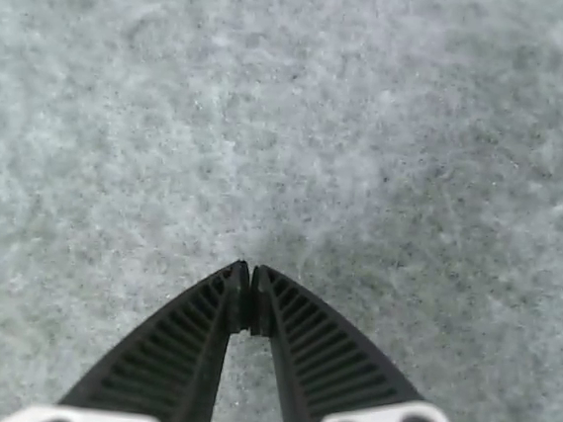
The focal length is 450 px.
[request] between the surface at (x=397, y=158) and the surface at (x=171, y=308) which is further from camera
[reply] surface at (x=397, y=158)
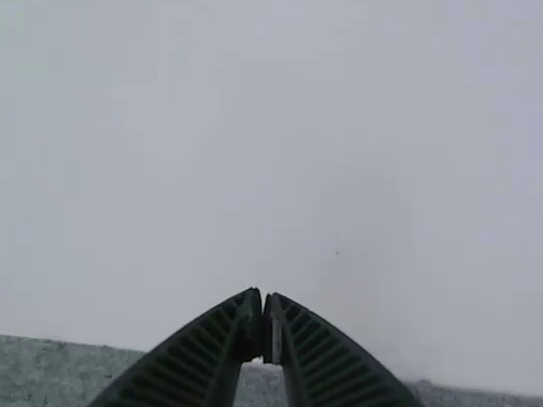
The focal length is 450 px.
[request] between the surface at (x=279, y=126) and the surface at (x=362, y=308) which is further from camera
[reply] surface at (x=362, y=308)
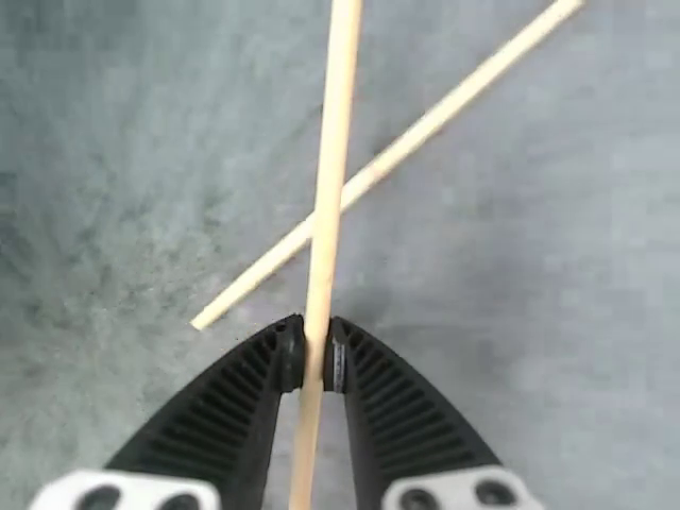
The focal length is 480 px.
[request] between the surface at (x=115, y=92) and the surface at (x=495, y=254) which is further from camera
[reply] surface at (x=495, y=254)
